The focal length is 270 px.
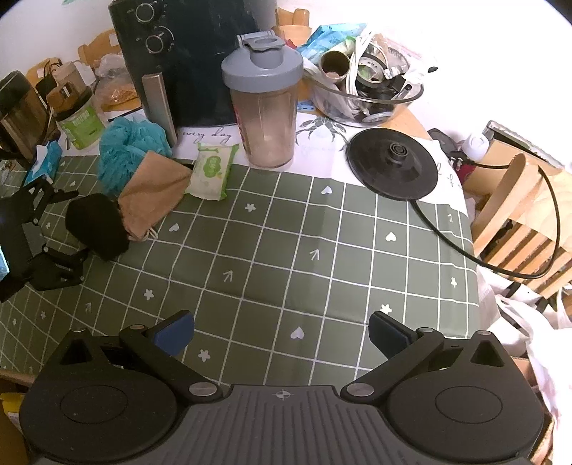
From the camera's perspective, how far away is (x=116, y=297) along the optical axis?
29.2 cm

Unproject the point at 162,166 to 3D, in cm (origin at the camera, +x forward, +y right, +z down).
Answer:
(31.6, -15.8, -10.6)

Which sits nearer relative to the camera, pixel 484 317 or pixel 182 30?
pixel 182 30

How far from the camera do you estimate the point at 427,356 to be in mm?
73

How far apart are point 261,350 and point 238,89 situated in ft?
0.888

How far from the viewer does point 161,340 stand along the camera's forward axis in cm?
9.7

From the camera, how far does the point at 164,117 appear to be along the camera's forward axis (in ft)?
1.054

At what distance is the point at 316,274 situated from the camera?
30.1 centimetres

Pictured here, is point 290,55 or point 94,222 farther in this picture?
point 94,222

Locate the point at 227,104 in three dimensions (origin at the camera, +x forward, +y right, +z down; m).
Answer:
(0.365, -0.084, -0.220)

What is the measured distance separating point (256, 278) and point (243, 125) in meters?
0.181

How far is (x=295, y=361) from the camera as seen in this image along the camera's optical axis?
261mm

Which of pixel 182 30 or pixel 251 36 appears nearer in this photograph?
pixel 251 36

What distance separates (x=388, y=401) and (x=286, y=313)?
0.759ft

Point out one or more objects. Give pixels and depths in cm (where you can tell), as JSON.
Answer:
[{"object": "grey-lidded shaker bottle", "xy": [263, 107], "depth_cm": 25.9}, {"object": "green-labelled jar", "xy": [79, 122], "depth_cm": 36.0}, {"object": "wooden chair", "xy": [518, 215]}, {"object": "dark air fryer", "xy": [186, 61], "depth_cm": 28.4}]

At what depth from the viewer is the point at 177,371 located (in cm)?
6.6

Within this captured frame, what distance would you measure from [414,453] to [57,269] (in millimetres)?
348

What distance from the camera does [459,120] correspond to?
54.4cm
